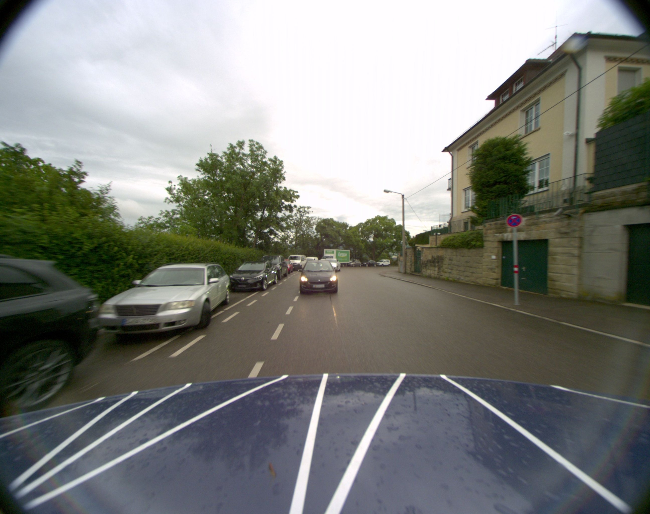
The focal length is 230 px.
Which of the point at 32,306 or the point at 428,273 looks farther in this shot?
the point at 428,273

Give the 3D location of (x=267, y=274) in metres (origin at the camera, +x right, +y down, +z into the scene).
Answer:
(-3.07, 0.79, 11.98)

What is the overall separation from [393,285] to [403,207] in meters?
11.7

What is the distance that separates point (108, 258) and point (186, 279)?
251cm

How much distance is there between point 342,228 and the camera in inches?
1983

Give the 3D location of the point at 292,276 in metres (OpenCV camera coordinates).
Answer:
(-2.97, 1.47, 20.16)

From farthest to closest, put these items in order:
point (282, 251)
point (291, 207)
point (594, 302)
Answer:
1. point (282, 251)
2. point (291, 207)
3. point (594, 302)

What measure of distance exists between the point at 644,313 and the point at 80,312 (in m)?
11.7

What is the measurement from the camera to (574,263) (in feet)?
24.7

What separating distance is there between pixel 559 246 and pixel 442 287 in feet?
16.5

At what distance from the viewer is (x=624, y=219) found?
6326mm

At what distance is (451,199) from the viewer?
74.9ft

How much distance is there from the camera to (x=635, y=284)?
6.29 m

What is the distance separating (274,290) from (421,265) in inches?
503

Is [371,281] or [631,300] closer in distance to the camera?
[631,300]

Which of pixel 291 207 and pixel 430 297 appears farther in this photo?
pixel 291 207

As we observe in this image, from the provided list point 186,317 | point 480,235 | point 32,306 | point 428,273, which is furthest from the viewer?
point 428,273

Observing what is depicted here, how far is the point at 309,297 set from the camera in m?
9.67

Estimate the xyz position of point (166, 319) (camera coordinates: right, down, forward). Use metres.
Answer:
(-3.01, 1.13, 4.31)

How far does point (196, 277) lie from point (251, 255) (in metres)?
14.8

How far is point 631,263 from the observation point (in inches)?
249

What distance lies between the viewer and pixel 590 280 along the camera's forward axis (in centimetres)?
712

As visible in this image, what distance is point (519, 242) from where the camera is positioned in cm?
985
